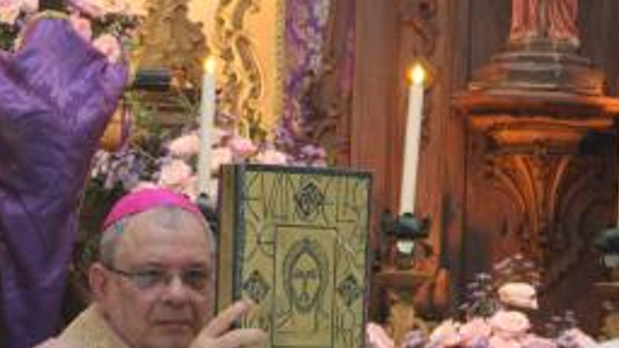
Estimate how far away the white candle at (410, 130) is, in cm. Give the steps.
Endpoints: (419, 62), (406, 214)
Physical span ≈ 39.5 cm
Span in pixels = √((419 − 406)² + (214 − 62)²) = 153 px
Focal length ≈ 2240 px
Distance = focal length × physical span / span in pixels = 2240 × 39.5 / 153 = 578.3 cm
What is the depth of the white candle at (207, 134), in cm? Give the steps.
Endpoints: (211, 54), (201, 196)
Physical span ≈ 34.7 cm
Span in pixels = √((211 − 201)² + (196 − 54)²) = 142 px
Distance = focal length × physical span / span in pixels = 2240 × 34.7 / 142 = 547.4 cm
